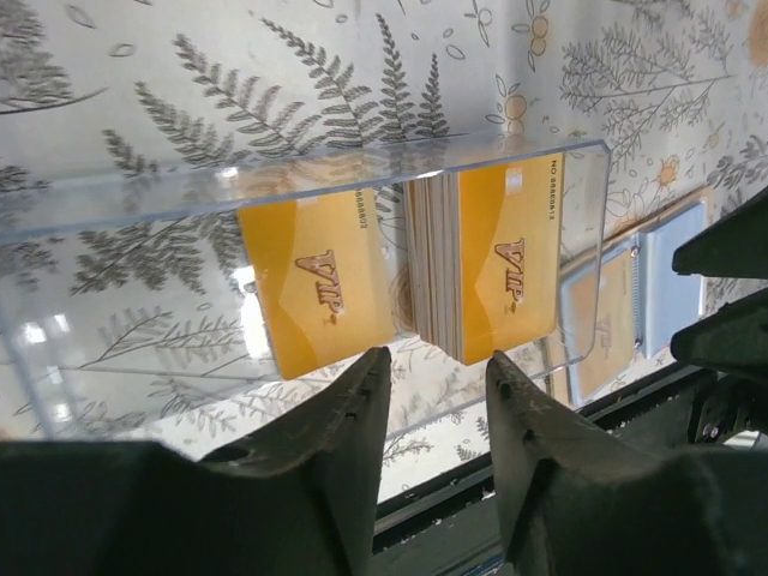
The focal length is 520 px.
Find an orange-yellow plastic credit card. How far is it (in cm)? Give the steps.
Position in the image: (311, 239)
Edges: (258, 295), (384, 269)
Span in the image = √((384 - 258)² + (295 - 269)²) = 129 px
Real span ≈ 5.4 cm
Distance = focal length × real span / span in the image = 520 × 5.4 / 129 = 21.8 cm
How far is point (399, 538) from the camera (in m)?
0.296
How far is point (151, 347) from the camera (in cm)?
18.8
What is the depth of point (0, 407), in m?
0.168
